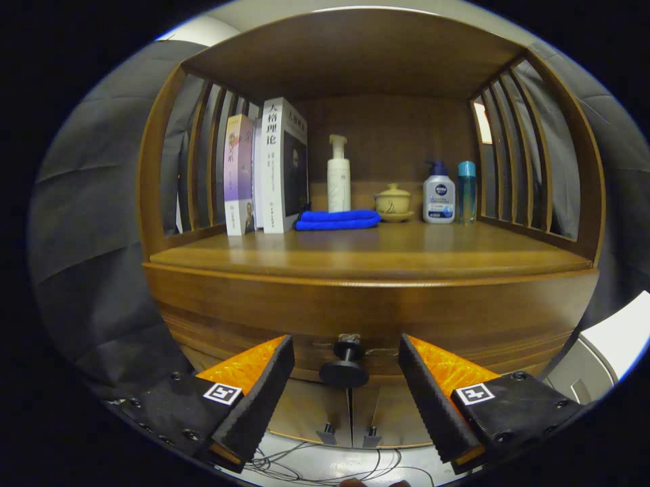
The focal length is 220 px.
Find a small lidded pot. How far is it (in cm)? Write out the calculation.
Location: (393, 201)
Opposite edges: (375, 205), (411, 201)
Apparent span = √((411 - 375)² + (205 - 201)²) = 36 px
Real span ≈ 6.9 cm
Depth = focal length × real span / apparent span = 220 × 6.9 / 36 = 42.2 cm
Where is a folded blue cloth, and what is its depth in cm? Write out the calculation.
Location: (337, 217)
Opposite edges: (296, 222), (381, 218)
Apparent span = √((381 - 296)² + (222 - 218)²) = 85 px
Real span ≈ 13.5 cm
Depth = focal length × real span / apparent span = 220 × 13.5 / 85 = 34.9 cm
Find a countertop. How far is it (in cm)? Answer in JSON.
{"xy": [359, 253], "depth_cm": 20.5}
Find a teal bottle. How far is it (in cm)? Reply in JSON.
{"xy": [466, 189], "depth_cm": 37.4}
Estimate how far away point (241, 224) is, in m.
0.32
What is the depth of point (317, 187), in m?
0.49
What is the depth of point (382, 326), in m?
0.16
